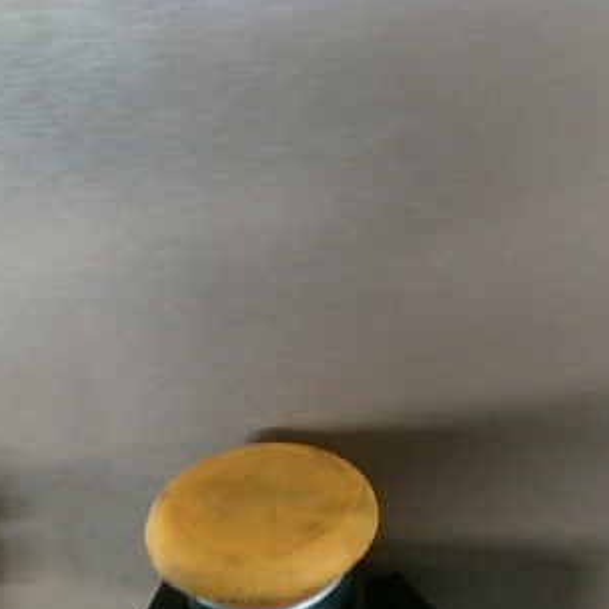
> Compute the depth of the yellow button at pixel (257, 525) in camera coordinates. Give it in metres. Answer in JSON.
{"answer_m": 0.119}
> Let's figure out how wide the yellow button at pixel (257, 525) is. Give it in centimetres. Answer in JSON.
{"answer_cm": 3.6}
